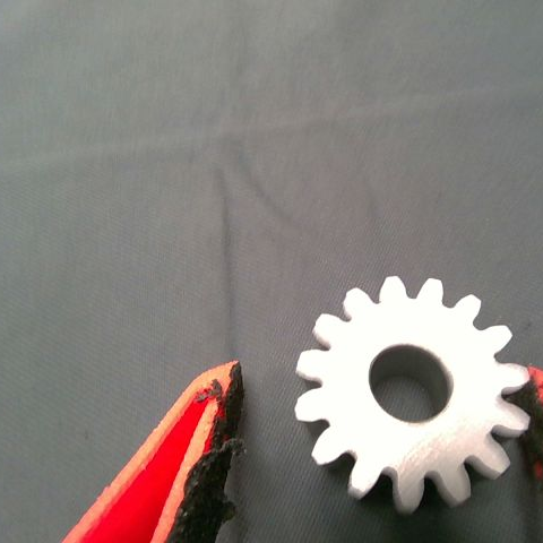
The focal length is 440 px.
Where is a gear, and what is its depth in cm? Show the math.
Position in the image: (411, 451)
Endpoints: (333, 316), (494, 477)
Size in the image = sqrt((494 - 333)**2 + (477 - 316)**2) = 228 px
Physical size ~ 4.1 cm
Depth = focal length * physical size / size in the image = 440 * 4.1 / 228 = 7.9 cm
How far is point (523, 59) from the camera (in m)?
0.158
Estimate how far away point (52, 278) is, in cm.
12.5
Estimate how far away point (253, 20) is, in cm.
17.4
